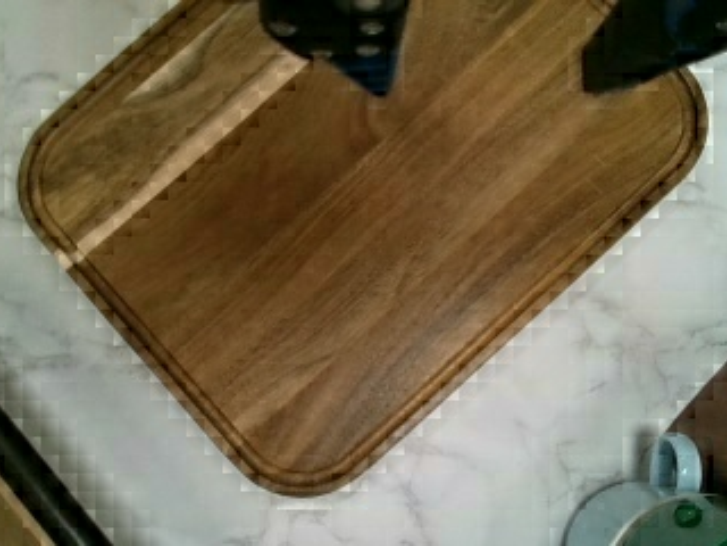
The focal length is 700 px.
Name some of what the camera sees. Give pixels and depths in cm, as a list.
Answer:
- brown tray [348,240]: 45.3 cm

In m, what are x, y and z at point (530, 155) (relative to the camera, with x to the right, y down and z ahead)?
(0.109, -0.076, 0.459)

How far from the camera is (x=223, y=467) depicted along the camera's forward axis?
451 millimetres

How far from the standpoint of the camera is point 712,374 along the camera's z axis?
459 mm

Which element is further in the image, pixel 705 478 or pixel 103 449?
pixel 103 449

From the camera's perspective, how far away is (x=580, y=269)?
0.451 m

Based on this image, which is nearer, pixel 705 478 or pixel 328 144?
pixel 705 478

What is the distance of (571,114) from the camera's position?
0.464 metres

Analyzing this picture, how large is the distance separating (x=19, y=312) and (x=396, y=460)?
0.268m

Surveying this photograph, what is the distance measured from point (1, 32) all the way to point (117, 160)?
134mm

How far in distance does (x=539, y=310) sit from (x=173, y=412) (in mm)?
245

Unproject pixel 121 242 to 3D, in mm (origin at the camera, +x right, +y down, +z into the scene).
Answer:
(-160, -20, 460)

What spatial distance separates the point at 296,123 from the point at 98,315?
18.3 centimetres

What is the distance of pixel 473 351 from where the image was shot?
0.445m

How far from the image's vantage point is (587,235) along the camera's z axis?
453 millimetres

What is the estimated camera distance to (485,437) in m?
0.454

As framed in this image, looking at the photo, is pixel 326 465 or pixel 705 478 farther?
pixel 326 465

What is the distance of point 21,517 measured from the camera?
1.402 feet
